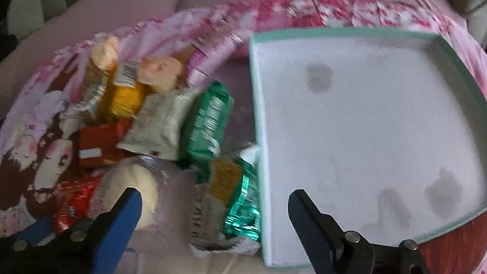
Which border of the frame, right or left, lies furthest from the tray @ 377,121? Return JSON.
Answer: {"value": "left"}
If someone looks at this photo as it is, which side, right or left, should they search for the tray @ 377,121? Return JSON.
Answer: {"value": "right"}
